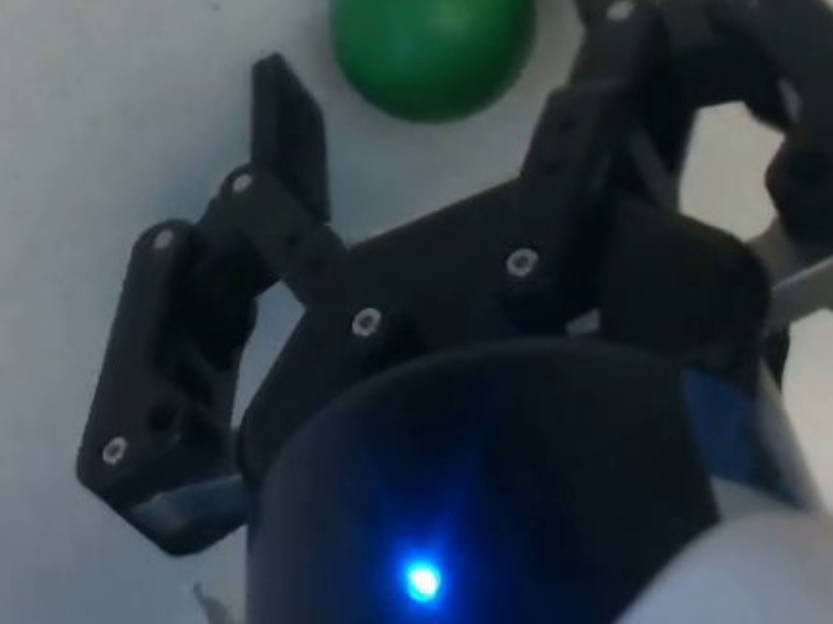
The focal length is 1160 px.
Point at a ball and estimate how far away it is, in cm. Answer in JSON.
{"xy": [431, 14], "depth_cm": 23.5}
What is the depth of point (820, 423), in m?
0.389
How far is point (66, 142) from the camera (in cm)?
27.9
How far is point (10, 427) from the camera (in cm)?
33.7
